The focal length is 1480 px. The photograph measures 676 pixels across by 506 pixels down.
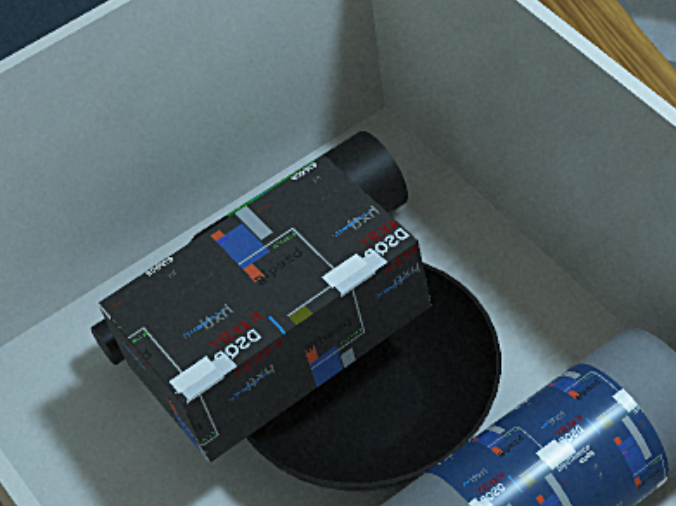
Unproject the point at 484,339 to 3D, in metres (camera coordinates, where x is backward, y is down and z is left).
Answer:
(-0.936, 0.055, -0.093)

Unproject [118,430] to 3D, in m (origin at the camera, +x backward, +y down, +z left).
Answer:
(-0.969, 0.117, 0.144)

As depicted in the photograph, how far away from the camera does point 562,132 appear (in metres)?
0.902

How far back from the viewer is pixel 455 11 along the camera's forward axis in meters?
0.934

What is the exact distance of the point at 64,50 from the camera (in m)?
0.890

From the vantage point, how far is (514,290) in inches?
39.46

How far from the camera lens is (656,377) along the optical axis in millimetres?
848

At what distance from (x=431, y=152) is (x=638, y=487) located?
13.22 inches

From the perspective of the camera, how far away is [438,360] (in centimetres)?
96.5

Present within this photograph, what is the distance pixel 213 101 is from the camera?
99.7 centimetres

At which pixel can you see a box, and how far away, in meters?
(268, 304), 0.872 meters

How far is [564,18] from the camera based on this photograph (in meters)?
1.158
